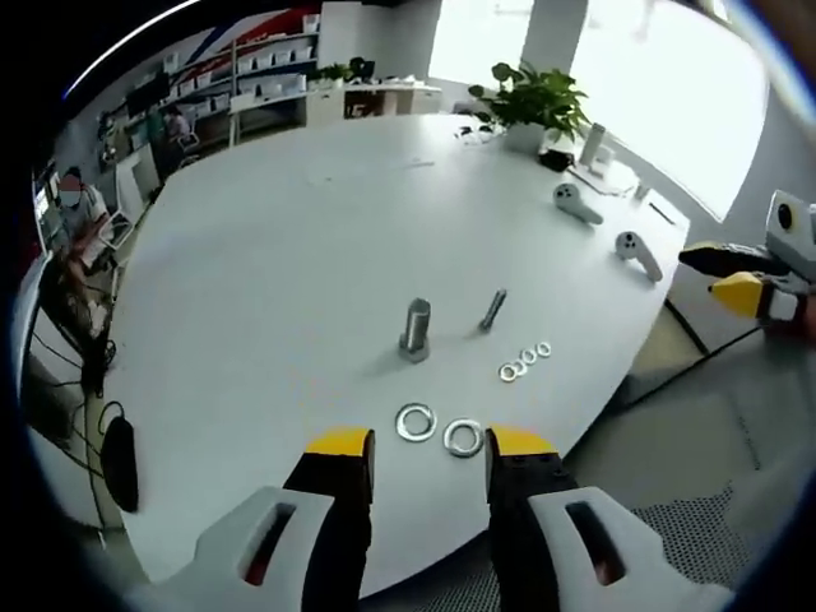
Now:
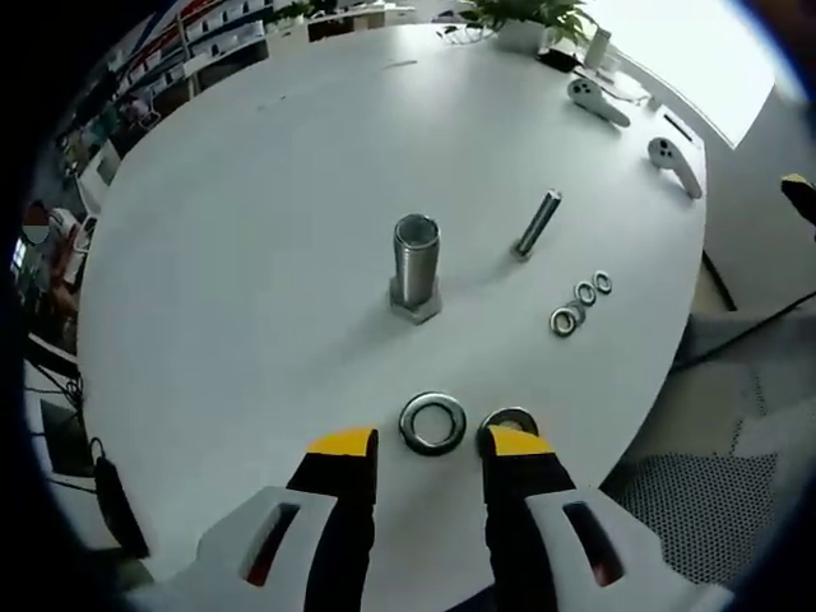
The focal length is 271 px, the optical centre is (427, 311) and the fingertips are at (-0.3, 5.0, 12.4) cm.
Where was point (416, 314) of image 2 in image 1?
[413, 356]
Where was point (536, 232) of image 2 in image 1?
[492, 315]
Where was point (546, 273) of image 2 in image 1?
[501, 340]
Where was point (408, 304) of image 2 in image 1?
[410, 349]
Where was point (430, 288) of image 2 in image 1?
[422, 342]
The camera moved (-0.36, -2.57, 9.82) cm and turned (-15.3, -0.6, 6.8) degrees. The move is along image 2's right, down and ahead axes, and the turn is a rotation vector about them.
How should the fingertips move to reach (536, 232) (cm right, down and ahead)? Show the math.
In image 1: (492, 315)
Lens distortion: too large to triangulate
Depth by eye ≈ 15.7 cm
Right of the camera ≈ 6.9 cm
Down from the camera ≈ -5.0 cm
Offset = (right, down, depth) - fingertips = (6.9, -5.0, 15.7) - (-0.3, 5.0, 12.4) = (7.2, -10.0, 3.3) cm
If I closed now, would that point be between the fingertips? no
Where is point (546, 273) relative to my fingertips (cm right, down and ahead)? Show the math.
In image 1: (501, 340)
Lens distortion: too large to triangulate
Depth by eye ≈ 18.0 cm
Right of the camera ≈ 8.5 cm
Down from the camera ≈ -2.7 cm
Offset = (right, down, depth) - fingertips = (8.5, -2.7, 18.0) - (-0.3, 5.0, 12.4) = (8.8, -7.7, 5.6) cm
If I closed now, would that point be between the fingertips? no
